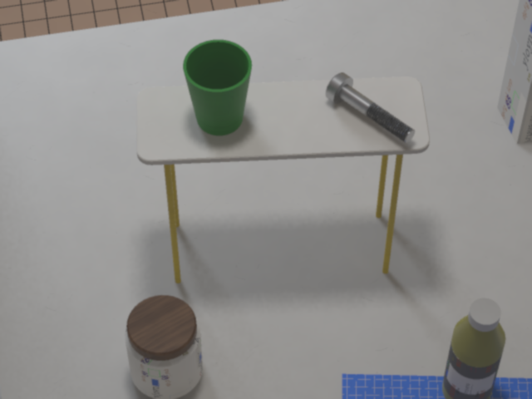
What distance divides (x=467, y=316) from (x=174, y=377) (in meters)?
0.304

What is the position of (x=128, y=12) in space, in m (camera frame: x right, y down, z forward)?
(-0.265, -0.361, 2.768)

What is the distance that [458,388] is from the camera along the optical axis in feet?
4.802

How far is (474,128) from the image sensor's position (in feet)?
5.625

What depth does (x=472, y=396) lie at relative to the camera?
146.8 cm

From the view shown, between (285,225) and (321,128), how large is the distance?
0.240 meters

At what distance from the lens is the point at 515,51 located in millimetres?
1629

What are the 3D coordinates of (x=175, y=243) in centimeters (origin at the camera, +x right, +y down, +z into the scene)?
(-9.6, 4.7, 152.4)

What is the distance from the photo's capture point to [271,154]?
1.399m

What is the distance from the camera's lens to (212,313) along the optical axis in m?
1.565

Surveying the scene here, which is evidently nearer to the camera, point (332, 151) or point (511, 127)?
point (332, 151)

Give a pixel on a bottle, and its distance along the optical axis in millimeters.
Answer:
(475, 352), 1402 millimeters

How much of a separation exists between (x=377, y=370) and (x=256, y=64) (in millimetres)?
448

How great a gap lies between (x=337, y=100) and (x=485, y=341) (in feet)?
0.910

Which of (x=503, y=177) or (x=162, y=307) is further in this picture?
(x=503, y=177)

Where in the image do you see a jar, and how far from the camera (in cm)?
(164, 347), 143.0 cm

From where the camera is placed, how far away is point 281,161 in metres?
1.686

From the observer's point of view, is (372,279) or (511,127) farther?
(511,127)

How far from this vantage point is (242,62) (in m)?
1.381
